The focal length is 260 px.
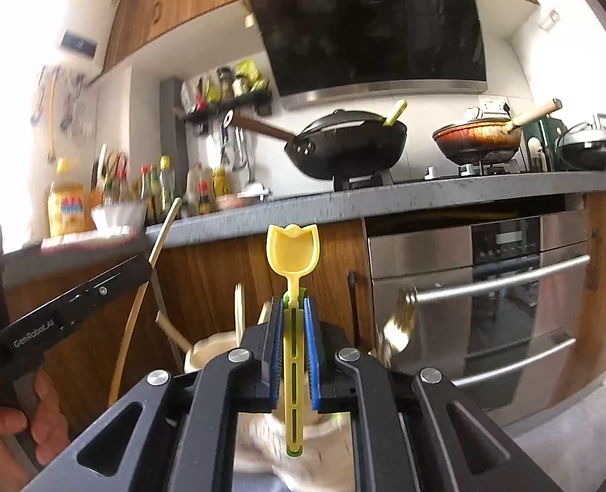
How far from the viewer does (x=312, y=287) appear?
47.6 centimetres

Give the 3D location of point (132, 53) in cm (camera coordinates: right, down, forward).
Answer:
(-68.1, -78.3, 66.4)

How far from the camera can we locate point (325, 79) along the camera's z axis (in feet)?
2.753

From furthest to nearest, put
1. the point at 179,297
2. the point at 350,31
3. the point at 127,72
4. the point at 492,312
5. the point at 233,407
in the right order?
the point at 127,72 > the point at 350,31 > the point at 179,297 > the point at 492,312 > the point at 233,407

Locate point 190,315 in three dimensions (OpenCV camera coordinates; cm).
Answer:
(-25.3, 15.8, 54.0)

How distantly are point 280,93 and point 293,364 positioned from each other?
101.2 cm

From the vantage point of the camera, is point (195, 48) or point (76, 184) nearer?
point (76, 184)

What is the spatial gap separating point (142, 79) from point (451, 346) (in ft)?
4.753

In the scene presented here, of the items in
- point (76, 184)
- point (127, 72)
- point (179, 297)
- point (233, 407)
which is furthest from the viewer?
point (127, 72)

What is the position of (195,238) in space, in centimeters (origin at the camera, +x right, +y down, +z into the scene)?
(-20.7, -1.4, 47.4)

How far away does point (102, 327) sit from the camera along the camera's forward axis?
14.56 inches

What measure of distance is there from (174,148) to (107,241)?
0.767 m

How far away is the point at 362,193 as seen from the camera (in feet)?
1.332

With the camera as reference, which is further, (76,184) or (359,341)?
(76,184)

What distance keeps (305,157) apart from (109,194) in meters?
0.694

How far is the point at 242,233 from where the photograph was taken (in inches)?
17.86

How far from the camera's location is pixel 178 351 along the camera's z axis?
56.8 cm

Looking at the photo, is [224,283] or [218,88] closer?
[224,283]

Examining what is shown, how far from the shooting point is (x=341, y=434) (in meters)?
0.164

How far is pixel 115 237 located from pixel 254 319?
0.323 metres

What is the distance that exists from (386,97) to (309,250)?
40.70 inches

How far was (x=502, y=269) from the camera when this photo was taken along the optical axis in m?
0.402

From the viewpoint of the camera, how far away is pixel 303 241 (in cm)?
13.7
